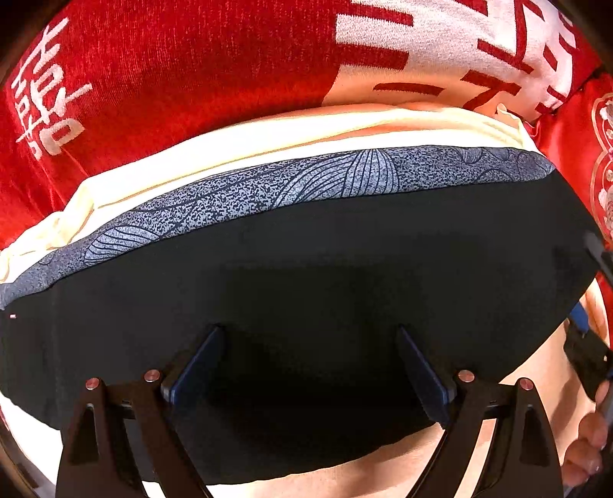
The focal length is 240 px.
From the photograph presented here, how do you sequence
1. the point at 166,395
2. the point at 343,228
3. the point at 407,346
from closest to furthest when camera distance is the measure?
the point at 166,395 → the point at 407,346 → the point at 343,228

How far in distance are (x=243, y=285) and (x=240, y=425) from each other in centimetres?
9.3

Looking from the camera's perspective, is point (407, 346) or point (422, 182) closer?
point (407, 346)

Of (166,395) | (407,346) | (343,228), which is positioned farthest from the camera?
(343,228)

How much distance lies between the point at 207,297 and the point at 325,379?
92mm

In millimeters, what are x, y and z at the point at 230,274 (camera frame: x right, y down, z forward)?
(-50, 9, 150)

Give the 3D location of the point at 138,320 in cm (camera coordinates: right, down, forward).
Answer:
(-13.2, 4.7, 14.6)

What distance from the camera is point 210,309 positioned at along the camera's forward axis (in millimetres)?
145

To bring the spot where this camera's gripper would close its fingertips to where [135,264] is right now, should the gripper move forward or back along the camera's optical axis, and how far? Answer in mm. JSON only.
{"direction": "forward", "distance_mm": 31}

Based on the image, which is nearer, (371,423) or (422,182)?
(371,423)

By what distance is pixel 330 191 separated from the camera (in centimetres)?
15.9

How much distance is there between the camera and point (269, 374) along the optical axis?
12.9cm

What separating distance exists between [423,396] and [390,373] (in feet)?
0.14

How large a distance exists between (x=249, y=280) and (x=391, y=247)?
0.308 ft

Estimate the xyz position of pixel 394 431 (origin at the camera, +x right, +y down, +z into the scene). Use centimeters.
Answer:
(5.3, 10.4, 10.8)

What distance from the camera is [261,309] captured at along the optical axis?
142 mm

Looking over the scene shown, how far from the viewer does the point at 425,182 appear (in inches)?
6.26

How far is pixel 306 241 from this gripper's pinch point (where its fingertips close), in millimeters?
52

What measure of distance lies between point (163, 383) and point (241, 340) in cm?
6.9

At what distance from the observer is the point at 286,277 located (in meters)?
0.15

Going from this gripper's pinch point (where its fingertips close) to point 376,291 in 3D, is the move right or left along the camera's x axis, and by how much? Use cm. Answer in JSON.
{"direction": "right", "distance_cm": 4.3}

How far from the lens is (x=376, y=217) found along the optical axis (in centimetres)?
15.4

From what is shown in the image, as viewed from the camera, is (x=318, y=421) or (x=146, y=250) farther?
(x=146, y=250)

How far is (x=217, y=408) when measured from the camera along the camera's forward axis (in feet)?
0.40

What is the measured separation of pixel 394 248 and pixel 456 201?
0.240 ft

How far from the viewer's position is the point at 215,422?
118 millimetres

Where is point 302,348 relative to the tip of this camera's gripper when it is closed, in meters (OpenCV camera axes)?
(-0.003, 0.017, 0.002)
